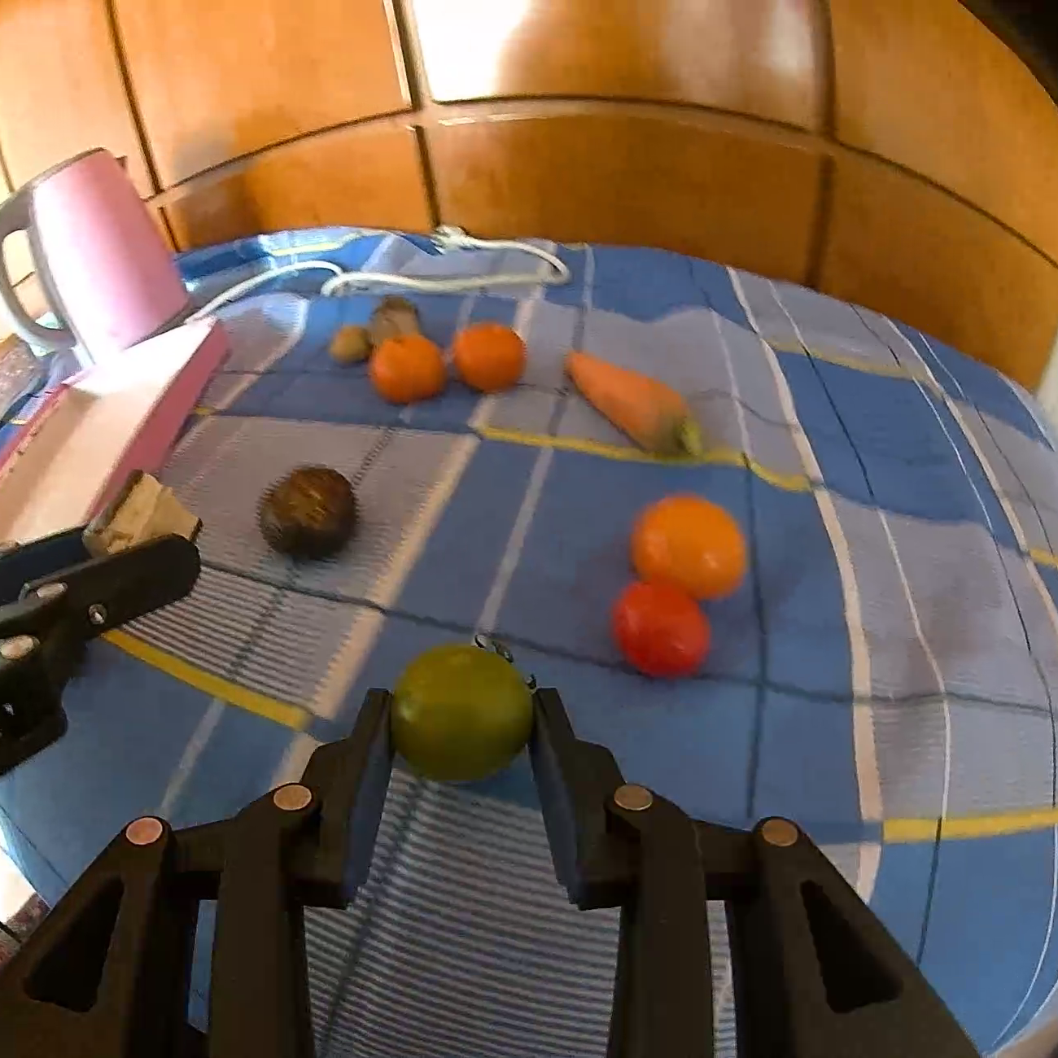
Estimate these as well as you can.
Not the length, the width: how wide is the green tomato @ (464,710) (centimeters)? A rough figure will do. Close to 3 centimetres.
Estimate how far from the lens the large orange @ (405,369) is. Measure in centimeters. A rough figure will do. Close to 24 centimetres.
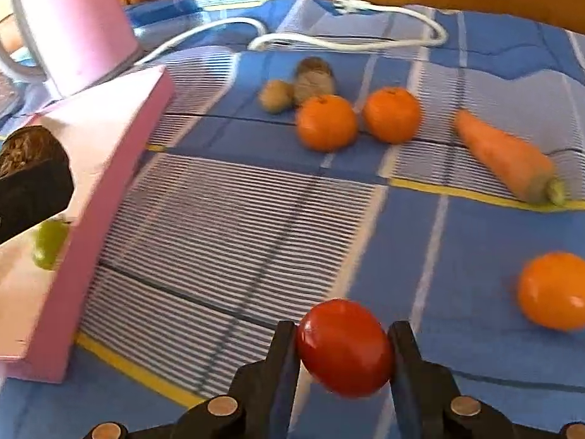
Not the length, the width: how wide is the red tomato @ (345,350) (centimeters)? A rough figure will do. Close to 3 centimetres.
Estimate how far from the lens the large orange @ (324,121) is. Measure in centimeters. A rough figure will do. Close to 24 centimetres.
